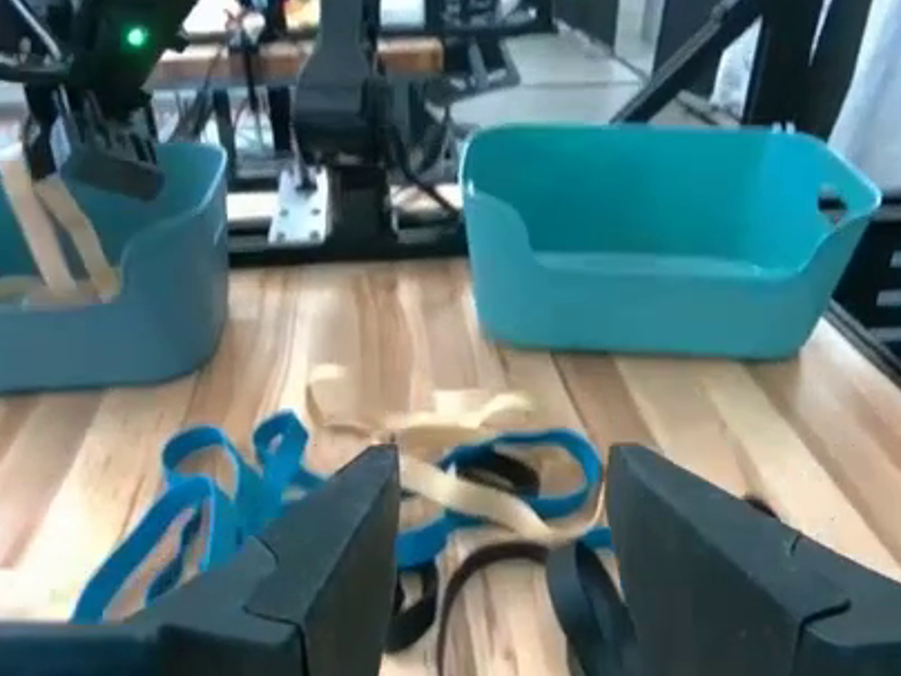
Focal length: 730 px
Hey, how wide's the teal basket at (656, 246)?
Maybe 24.9 centimetres.
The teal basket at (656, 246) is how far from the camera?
It's 65.8 centimetres away.
